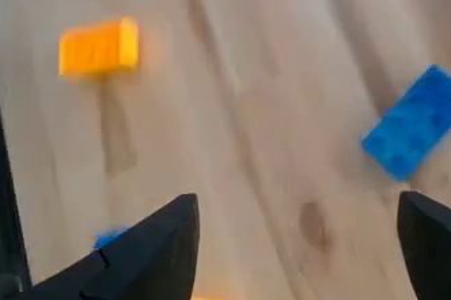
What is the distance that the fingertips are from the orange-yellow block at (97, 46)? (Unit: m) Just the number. 0.292
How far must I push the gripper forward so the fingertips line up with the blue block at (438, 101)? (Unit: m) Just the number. 0.147
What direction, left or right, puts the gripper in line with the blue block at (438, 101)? right
